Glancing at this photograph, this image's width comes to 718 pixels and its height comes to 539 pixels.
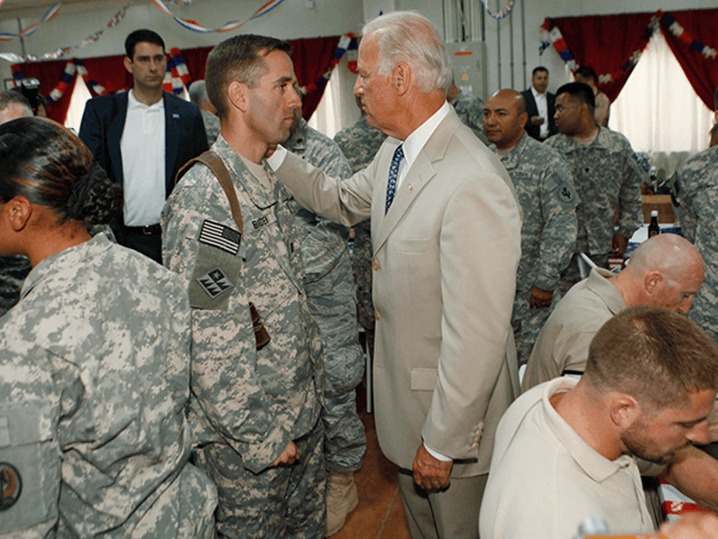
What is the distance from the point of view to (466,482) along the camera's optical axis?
1.55 meters

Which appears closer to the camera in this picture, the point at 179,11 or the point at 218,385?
the point at 218,385

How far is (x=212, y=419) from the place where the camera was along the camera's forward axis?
148 centimetres

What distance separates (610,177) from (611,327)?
301cm

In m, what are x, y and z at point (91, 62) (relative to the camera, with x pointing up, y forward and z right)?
(3.41, 9.51, -4.41)

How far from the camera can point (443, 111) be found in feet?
5.04

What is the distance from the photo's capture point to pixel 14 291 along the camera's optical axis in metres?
1.84

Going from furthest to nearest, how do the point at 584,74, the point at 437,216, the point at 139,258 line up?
1. the point at 584,74
2. the point at 437,216
3. the point at 139,258

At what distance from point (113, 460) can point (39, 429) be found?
0.18 m

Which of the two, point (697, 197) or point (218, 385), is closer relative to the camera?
point (218, 385)

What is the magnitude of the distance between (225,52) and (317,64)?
7528 mm

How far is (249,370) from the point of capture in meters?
1.48

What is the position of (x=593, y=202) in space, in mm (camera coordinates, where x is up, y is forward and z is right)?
(434, 3768, 1530)

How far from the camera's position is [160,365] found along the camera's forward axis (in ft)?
3.78

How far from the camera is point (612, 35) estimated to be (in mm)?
8016

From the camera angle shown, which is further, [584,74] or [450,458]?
[584,74]

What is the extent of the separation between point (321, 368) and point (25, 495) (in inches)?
41.6

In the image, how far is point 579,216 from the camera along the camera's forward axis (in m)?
3.81

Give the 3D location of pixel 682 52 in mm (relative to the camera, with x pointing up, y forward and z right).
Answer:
(3053, 8102, 4552)

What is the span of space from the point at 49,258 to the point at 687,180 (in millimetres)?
2830

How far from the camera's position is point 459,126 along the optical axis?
153 cm

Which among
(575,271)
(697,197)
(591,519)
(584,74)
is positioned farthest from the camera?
(584,74)

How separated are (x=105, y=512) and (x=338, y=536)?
1.55 m
